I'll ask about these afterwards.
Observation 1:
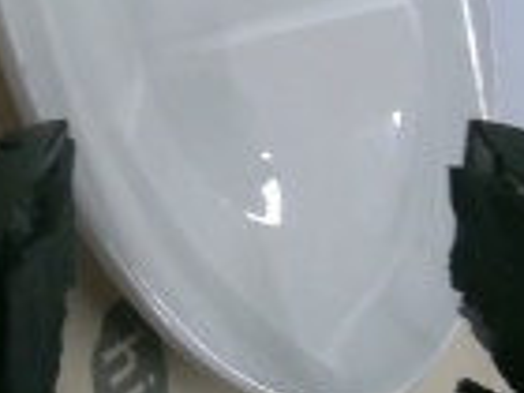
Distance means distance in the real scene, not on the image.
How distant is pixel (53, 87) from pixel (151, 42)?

3.6 centimetres

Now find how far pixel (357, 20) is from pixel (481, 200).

14.2 centimetres

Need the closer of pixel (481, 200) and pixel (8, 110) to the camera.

pixel (481, 200)

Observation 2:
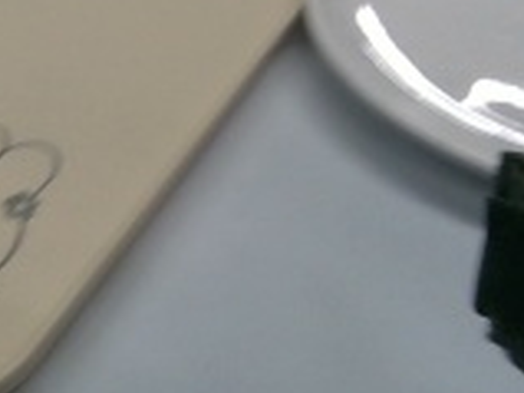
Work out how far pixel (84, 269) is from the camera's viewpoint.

20.9 centimetres

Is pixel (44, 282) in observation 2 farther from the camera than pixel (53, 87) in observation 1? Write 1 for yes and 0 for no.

1

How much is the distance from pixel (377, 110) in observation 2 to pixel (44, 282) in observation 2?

12.3 centimetres

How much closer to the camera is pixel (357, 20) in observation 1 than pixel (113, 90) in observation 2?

4.3 centimetres

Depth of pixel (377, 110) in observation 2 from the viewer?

25.1 centimetres

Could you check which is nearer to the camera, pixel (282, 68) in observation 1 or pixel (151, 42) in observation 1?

pixel (151, 42) in observation 1

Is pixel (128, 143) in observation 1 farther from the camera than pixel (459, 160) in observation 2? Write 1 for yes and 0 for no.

0

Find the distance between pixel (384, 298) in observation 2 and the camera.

21.6 centimetres

